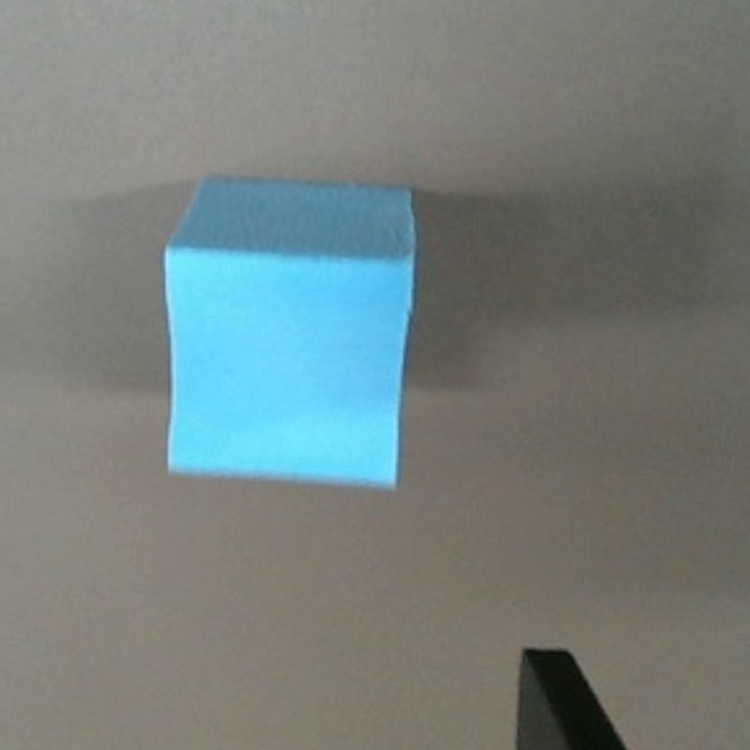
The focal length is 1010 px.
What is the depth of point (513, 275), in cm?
28.9
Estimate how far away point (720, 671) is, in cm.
34.4
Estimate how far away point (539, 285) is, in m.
0.290
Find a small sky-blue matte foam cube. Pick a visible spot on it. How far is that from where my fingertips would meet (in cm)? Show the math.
Where the fingertips would meet: at (224, 705), depth: about 16.4 cm
Small sky-blue matte foam cube: at (288, 275), depth: about 23.3 cm
Forward = object depth - fingertip depth = 23.3 - 16.4 = 6.9 cm
Right of the fingertips: about 1.1 cm
Down from the fingertips: about -7.4 cm
Straight-line distance = sqrt(forward^2 + right^2 + down^2) = sqrt(6.9^2 + 1.1^2 + (-7.4)^2) = 10.2 cm
